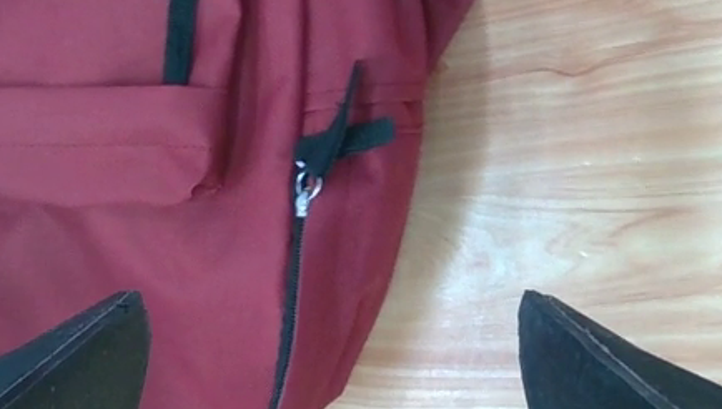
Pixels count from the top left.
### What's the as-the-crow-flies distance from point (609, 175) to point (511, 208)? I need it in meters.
About 0.044 meters, straight-line.

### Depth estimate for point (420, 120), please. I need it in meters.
Close to 0.293 meters.

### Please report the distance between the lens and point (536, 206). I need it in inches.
Maybe 12.4 inches.

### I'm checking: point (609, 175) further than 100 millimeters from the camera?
Yes.

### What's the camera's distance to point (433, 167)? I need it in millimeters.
The depth is 333 millimeters.

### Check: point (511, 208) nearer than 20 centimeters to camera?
No.

